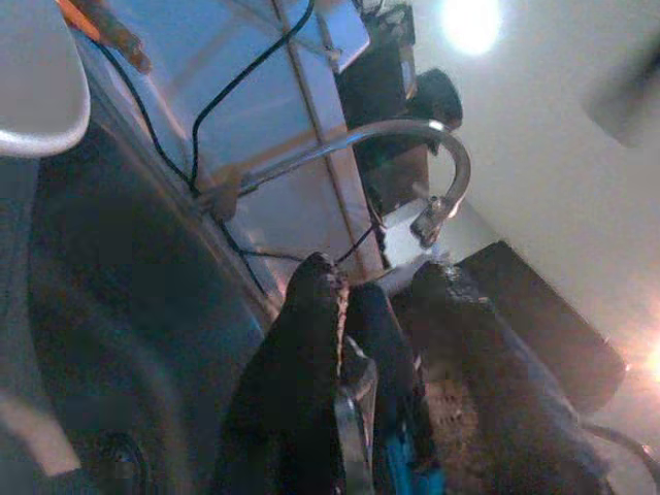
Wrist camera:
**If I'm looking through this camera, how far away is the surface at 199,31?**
441 millimeters

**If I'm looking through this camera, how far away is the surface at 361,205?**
715 millimeters

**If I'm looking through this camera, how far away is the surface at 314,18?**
448 millimeters

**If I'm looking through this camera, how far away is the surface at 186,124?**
509 millimeters

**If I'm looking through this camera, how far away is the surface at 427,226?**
409 millimeters

